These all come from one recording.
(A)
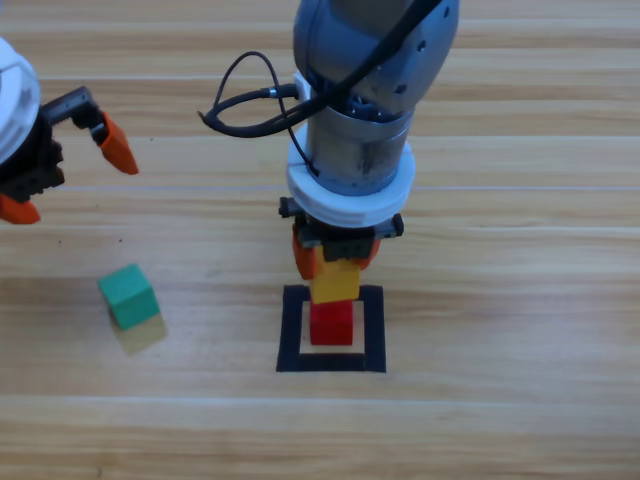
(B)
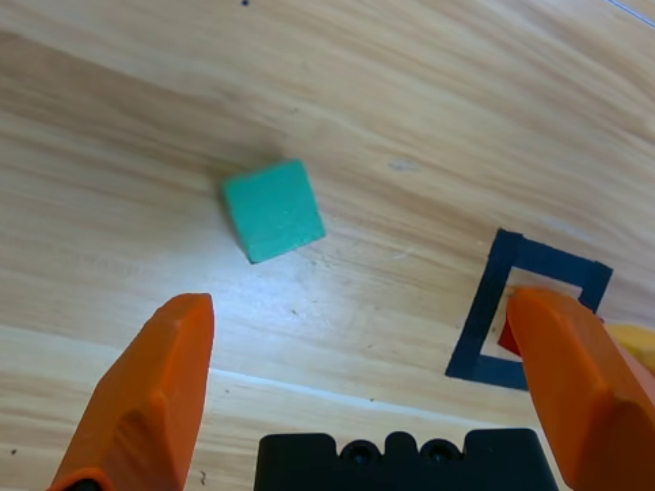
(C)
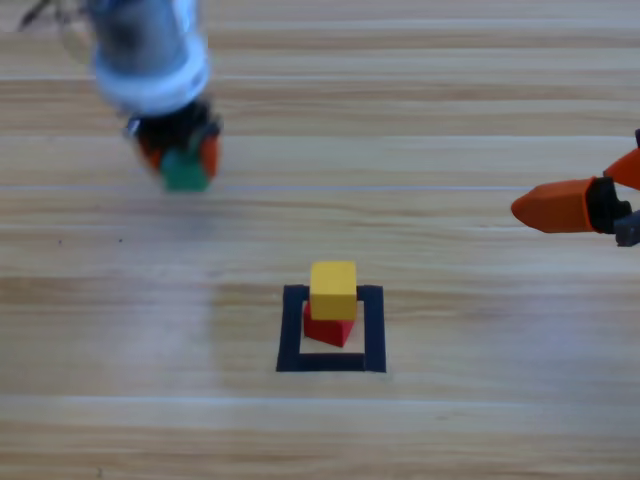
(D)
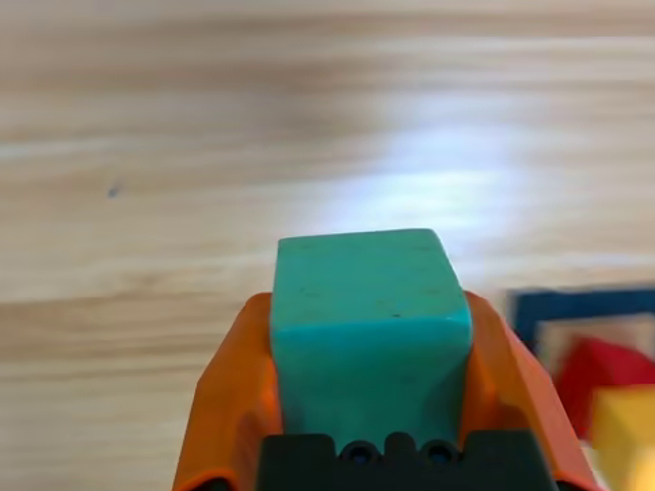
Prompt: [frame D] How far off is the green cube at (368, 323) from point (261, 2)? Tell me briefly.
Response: Just about 0.172 m.

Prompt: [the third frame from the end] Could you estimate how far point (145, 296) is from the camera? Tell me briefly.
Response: 0.288 m.

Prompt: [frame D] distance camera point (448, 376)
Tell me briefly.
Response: The camera is 0.108 m from point (448, 376).

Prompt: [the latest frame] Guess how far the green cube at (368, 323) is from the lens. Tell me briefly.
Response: Depth: 0.103 m.

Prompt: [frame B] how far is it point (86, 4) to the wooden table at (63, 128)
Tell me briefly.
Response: Estimated: 0.059 m.

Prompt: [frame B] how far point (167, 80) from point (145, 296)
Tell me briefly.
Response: I get 0.113 m.

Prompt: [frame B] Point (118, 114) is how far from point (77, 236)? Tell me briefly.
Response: Close to 0.065 m.

